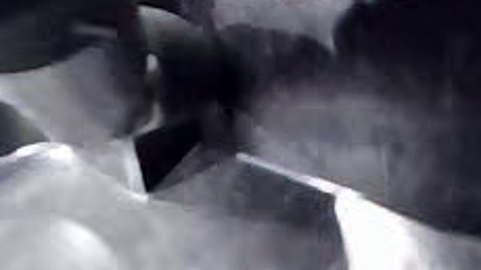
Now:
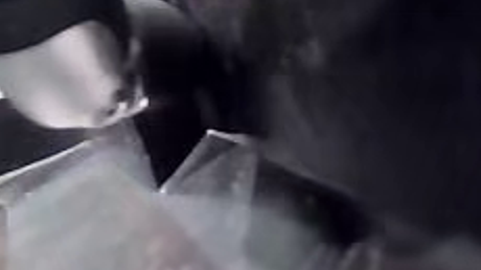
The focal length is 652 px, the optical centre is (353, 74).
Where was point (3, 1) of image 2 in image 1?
on the gripper
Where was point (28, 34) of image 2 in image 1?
on the gripper
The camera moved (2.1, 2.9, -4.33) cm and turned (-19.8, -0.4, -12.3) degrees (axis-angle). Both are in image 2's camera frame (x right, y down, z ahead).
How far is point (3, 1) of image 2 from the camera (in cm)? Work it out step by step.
Same point in image 1: it moves with the camera, so can't triangulate
Estimated depth: about 7.4 cm
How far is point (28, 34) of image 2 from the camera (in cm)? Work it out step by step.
Same point in image 1: it moves with the camera, so can't triangulate
Estimated depth: about 8.2 cm
